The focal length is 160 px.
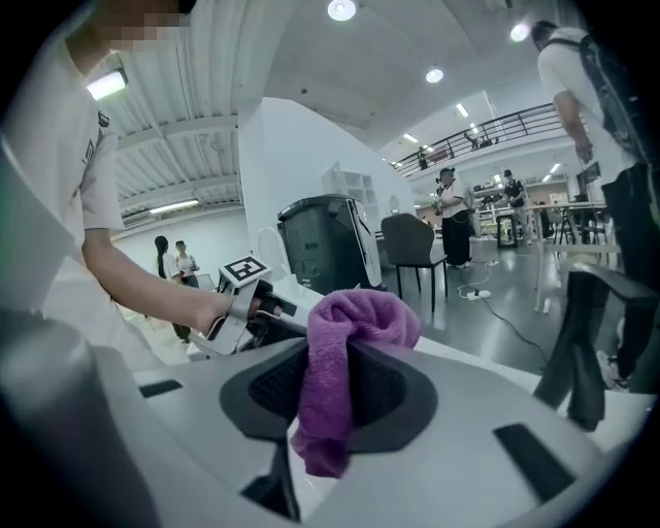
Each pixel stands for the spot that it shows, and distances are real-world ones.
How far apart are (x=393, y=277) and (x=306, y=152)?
7.145ft

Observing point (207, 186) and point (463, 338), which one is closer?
point (463, 338)

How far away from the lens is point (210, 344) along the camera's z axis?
0.14 metres

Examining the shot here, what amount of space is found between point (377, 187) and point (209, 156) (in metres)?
2.95

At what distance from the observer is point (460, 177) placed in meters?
3.28

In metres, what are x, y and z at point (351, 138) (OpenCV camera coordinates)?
(0.414, -2.380, 2.570)

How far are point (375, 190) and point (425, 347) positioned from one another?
294.8cm

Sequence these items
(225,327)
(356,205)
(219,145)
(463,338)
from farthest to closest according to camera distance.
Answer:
(219,145) → (356,205) → (463,338) → (225,327)

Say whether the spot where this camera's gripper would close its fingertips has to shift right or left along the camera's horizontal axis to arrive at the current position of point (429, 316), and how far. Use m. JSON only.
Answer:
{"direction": "right", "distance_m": 0.750}

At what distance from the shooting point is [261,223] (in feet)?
3.92

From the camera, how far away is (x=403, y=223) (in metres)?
1.00

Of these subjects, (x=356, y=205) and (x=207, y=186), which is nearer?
(x=356, y=205)

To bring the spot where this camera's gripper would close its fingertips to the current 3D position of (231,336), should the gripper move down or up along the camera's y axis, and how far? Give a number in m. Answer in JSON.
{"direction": "down", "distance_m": 0.036}

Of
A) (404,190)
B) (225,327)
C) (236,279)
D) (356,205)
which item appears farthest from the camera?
(404,190)

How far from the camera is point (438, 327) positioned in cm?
86.1

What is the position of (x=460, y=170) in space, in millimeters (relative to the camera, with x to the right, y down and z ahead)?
(3615, -2494, 3198)

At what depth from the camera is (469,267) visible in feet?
5.51

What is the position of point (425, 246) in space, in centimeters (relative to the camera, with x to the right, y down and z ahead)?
(63.9, -9.1, 94.5)

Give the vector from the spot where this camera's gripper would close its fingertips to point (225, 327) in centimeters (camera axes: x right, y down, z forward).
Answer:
(-11.9, 2.8, 5.2)

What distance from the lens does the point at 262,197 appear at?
1.20 metres

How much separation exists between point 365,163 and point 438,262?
8.190 feet

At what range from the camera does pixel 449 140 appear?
335.5cm

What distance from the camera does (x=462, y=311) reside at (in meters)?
0.92

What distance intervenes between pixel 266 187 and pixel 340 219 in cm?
74.0

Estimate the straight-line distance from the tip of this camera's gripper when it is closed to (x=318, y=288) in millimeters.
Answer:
984

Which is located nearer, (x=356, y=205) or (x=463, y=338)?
(x=463, y=338)

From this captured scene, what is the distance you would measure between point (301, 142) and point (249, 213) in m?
1.59
